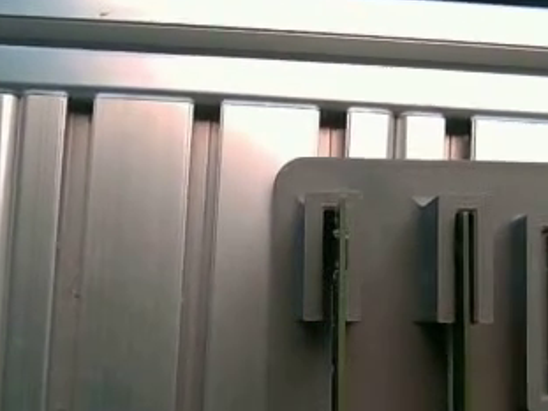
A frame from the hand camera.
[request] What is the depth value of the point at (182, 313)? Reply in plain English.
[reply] From the lens, the point at (182, 313) is about 21cm away.
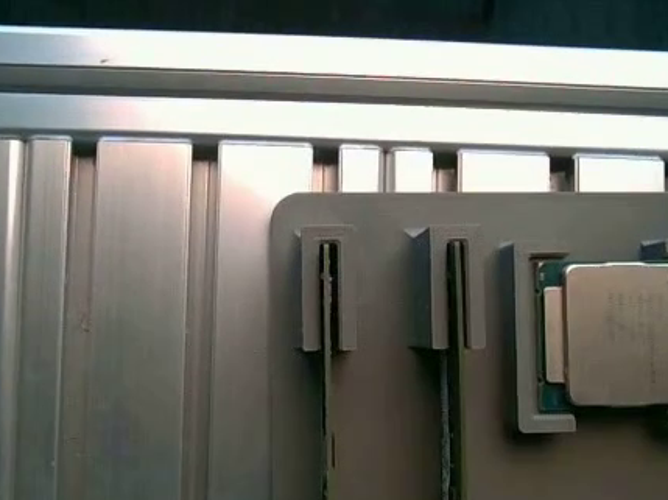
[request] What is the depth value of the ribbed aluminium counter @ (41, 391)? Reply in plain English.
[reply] From the lens, the ribbed aluminium counter @ (41, 391) is about 19cm away.
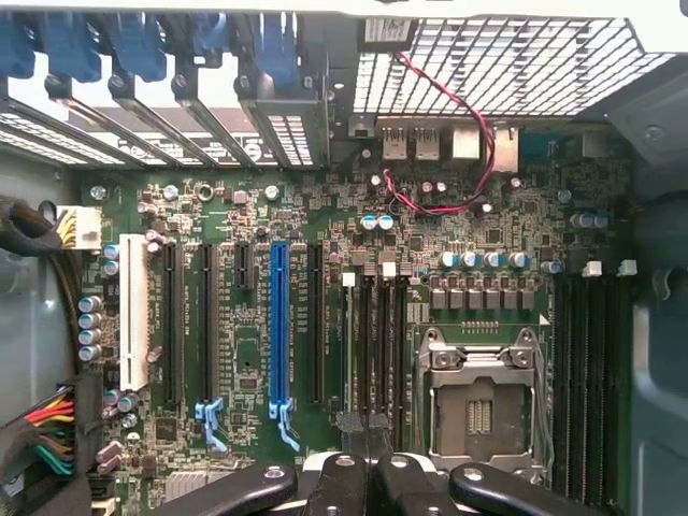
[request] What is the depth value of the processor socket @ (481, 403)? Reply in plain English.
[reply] From the lens, the processor socket @ (481, 403) is about 25cm away.
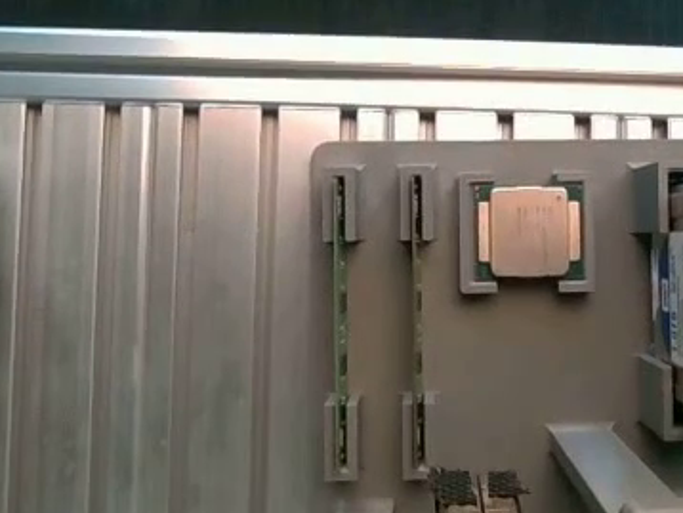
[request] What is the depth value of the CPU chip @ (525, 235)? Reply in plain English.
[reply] From the lens, the CPU chip @ (525, 235) is about 35cm away.
